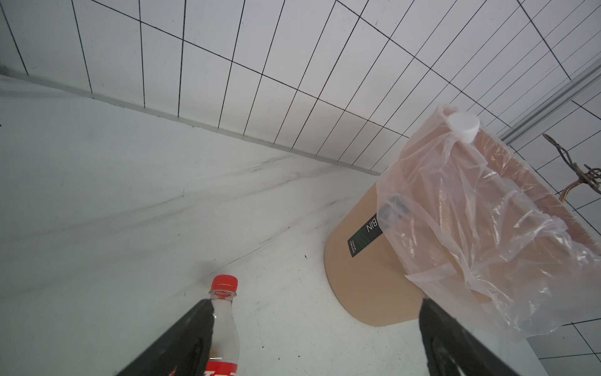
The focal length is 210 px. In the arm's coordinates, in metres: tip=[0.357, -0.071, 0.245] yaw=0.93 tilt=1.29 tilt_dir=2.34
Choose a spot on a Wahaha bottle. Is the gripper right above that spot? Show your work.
Wahaha bottle: pixel (224, 353)
Where the gripper would land: (221, 363)
Error right in the picture ≈ 0.001 m
Error up in the picture ≈ 0.008 m
Picture right, in the arm's axes = (cos(yaw), sin(yaw)) = (cos(0.93), sin(0.93)) = (0.598, 0.802)
Picture up, in the arm's axes = (-sin(yaw), cos(yaw)) = (-0.802, 0.598)
Move = error right × picture right + error up × picture up = 0.001 × (0.598, 0.802) + 0.008 × (-0.802, 0.598) = (-0.006, 0.006) m
Goal = tip + move = (0.357, -0.071) + (-0.006, 0.006) = (0.351, -0.065) m
Length of the move = √((-0.006)² + 0.006²) = 0.008 m
Lined up (within 0.02 m)? 0.008 < 0.02, so yes
